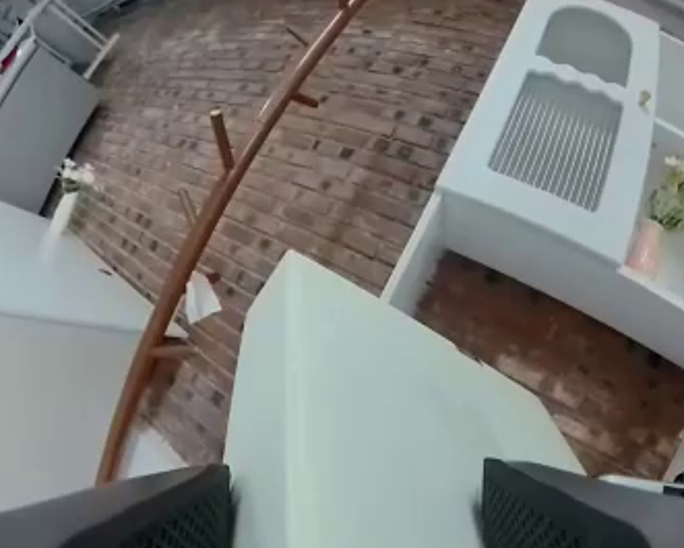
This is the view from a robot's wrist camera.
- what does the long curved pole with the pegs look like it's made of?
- brown wood
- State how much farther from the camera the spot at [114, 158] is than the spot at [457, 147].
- approx. 91.7 centimeters
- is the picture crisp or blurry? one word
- blurry
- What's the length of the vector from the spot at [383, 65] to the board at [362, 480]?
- approx. 121.6 centimeters
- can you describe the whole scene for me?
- it's a tilted, wide-angle view of a room with a brown brick-patterned floor and several pieces of white furniture. a long brown pole with short pegs runs across the left side, and there are flowers in vases on both sides. two dark gripper fingers show at the bottom, with a big pale panel between them.
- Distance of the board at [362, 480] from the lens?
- approx. 7.2 centimeters
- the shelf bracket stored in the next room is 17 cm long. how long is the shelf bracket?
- 17 cm
